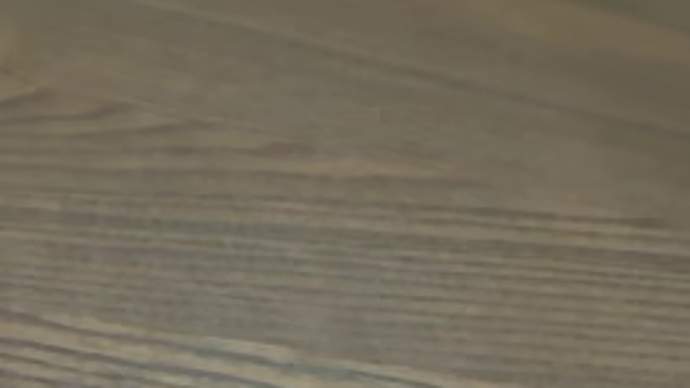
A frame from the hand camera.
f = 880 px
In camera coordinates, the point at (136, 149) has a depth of 347 millimetres.
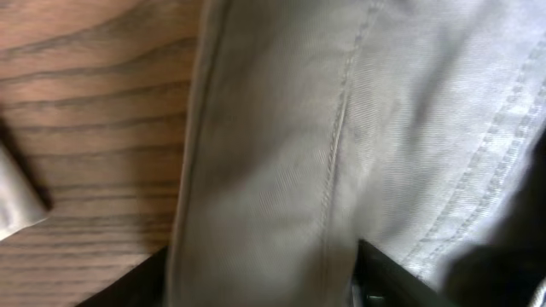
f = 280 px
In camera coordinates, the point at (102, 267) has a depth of 96 millimetres.
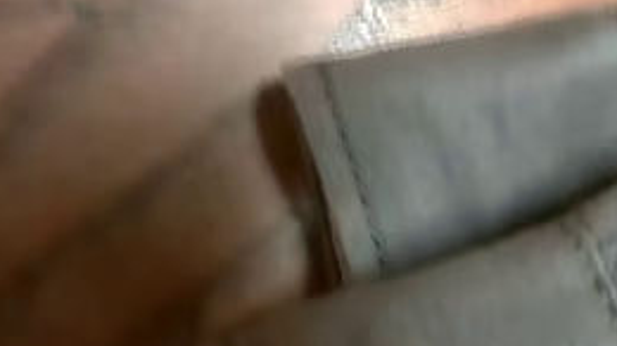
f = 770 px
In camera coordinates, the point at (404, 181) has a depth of 97 millimetres.
